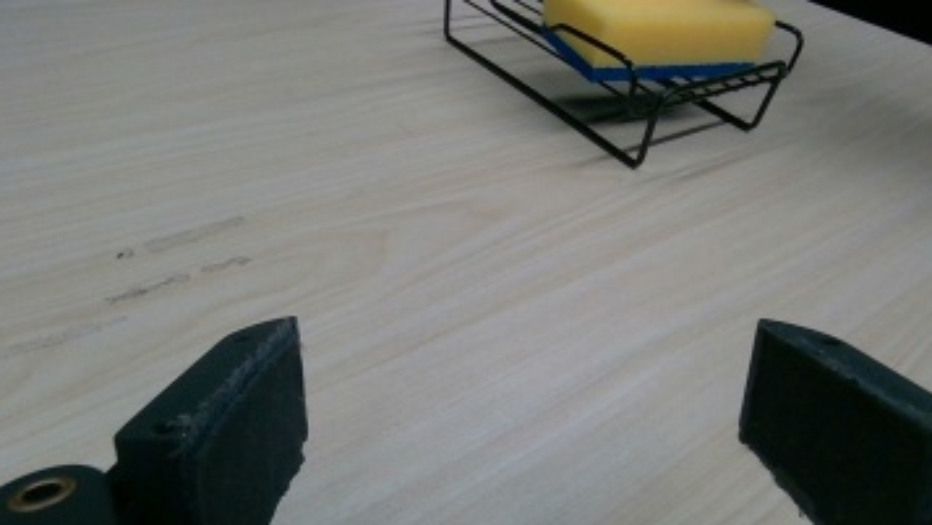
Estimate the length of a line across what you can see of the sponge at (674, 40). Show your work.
Actual span ≈ 12.3 cm
Edges: (549, 40), (766, 40)
Span in the image = 766 − 549 = 217 px
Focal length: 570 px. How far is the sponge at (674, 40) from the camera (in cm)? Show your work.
Depth = focal length × actual span ÷ span in the image = 570 × 12.3 ÷ 217 = 32.3 cm
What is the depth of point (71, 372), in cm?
18.7
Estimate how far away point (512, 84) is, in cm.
36.7
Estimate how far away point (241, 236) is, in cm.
24.1
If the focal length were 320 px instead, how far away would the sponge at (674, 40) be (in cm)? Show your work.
Depth = focal length × actual span ÷ span in the image = 320 × 12.3 ÷ 217 = 18.1 cm
